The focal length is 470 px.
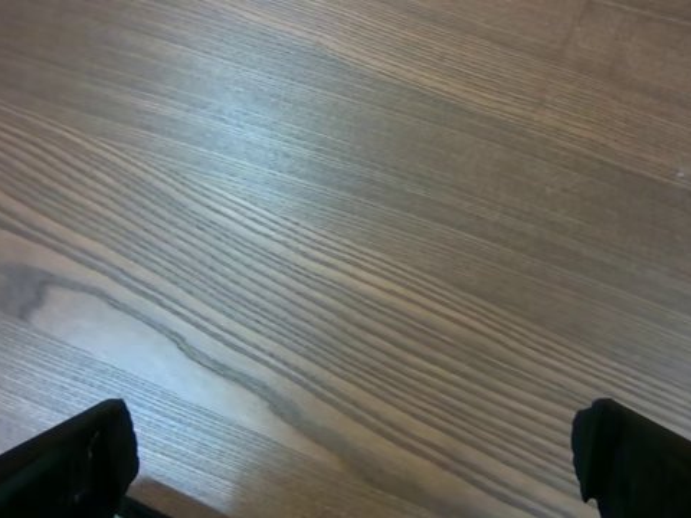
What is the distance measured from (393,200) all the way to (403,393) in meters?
0.134

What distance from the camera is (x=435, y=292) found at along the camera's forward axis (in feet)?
1.055

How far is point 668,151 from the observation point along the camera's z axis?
12.02 inches

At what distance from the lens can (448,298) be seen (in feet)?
1.051

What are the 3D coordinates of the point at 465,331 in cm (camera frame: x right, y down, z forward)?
(8.3, 5.0, 31.7)

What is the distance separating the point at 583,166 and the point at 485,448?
0.667 ft

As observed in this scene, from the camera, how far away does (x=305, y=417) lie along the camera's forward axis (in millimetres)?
329

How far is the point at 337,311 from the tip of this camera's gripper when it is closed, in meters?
0.235

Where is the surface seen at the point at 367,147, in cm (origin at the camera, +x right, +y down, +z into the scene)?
(1.6, -8.0, 33.4)

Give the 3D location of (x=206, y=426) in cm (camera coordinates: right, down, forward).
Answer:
(-9.9, 12.0, 33.8)

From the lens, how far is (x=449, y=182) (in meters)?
0.325

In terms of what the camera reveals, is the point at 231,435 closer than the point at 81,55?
Yes

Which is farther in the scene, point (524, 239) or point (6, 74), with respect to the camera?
point (6, 74)

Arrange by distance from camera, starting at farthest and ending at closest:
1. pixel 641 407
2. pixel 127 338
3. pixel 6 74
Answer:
pixel 6 74 > pixel 127 338 > pixel 641 407

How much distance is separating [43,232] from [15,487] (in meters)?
0.356

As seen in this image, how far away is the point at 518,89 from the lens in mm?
321

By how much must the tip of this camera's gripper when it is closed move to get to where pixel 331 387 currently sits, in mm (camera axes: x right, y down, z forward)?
(-12, 56, 233)

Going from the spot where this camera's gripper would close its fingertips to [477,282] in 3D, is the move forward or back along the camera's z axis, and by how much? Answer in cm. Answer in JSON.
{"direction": "forward", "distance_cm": 22.3}

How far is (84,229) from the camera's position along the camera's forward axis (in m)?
0.361

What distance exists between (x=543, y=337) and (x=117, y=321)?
1.005 feet

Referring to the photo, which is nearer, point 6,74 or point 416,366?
point 416,366

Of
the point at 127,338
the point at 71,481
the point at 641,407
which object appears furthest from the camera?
the point at 127,338

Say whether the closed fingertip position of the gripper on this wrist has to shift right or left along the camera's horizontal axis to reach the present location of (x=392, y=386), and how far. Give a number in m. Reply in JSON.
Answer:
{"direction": "right", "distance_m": 0.030}

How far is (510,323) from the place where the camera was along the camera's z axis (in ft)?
1.029

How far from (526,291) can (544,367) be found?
0.053 m

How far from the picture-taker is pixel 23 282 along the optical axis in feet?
1.197

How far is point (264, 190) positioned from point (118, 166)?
116 mm
